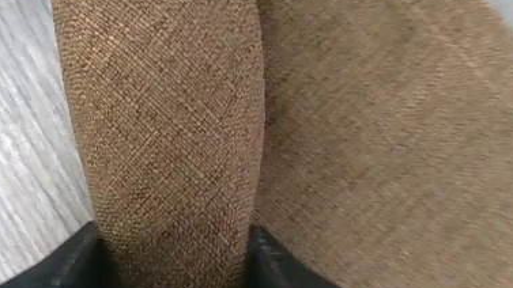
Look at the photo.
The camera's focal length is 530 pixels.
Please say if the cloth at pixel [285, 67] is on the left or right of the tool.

Right

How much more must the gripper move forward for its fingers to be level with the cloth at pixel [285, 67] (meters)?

Roughly 0.032 m

